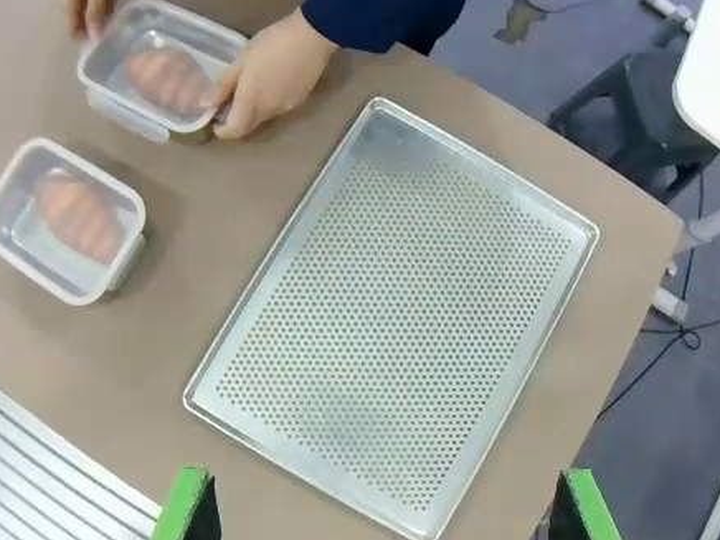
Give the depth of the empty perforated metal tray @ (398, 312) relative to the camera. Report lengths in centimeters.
About 63.4 cm.
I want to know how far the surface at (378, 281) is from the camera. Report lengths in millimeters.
Roughly 640 mm.
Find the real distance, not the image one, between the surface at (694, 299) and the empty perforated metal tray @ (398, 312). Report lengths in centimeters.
My estimate is 132.8 cm.
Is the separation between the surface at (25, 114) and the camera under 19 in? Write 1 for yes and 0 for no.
0
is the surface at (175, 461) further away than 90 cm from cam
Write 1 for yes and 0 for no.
0
